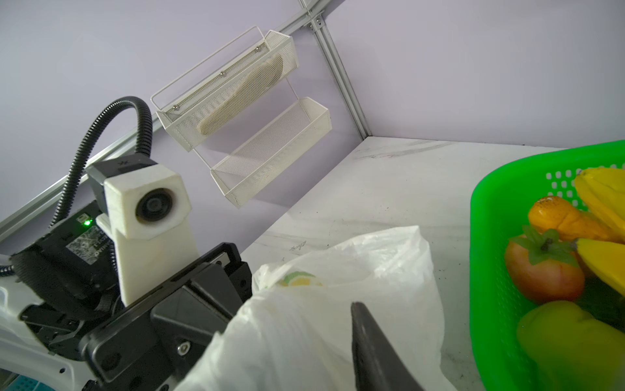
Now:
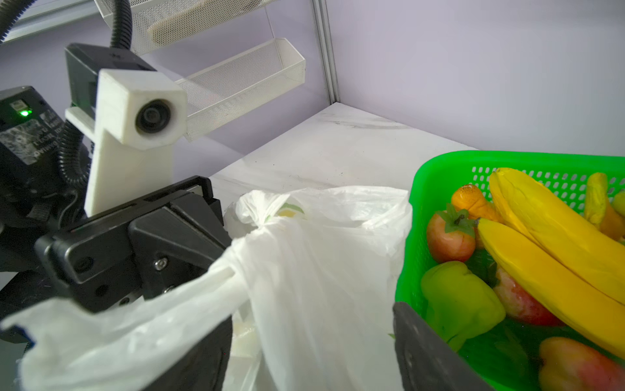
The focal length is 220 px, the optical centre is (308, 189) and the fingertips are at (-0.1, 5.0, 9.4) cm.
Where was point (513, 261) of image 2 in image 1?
out of view
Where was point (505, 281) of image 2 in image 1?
out of view
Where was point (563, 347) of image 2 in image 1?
out of view
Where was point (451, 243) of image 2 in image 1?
[544, 277]
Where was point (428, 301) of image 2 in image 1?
[536, 362]
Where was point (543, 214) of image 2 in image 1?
out of view
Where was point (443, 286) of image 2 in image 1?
[552, 340]
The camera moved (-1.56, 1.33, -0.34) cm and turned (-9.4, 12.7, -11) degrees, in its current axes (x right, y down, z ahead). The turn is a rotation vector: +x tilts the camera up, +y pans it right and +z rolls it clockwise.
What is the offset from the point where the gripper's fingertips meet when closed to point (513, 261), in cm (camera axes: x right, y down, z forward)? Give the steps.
Same point in image 1: out of view, so can't triangulate
Depth ~ 20.9 cm
Right of the camera ~ 19.5 cm
Down from the camera ~ 6.5 cm
Offset = (right, down, depth) - fingertips = (19.5, 6.5, 20.9) - (-0.1, 5.0, 9.4) = (19.6, 1.5, 11.5) cm
Between the fingers? no
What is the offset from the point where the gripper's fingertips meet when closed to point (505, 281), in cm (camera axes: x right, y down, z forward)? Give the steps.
Same point in image 1: out of view, so can't triangulate
Depth ~ 22.8 cm
Right of the camera ~ 20.5 cm
Down from the camera ~ 8.9 cm
Offset = (right, down, depth) - fingertips = (20.5, 8.9, 22.8) - (-0.1, 5.0, 9.4) = (20.6, 3.9, 13.4) cm
Between the fingers? no
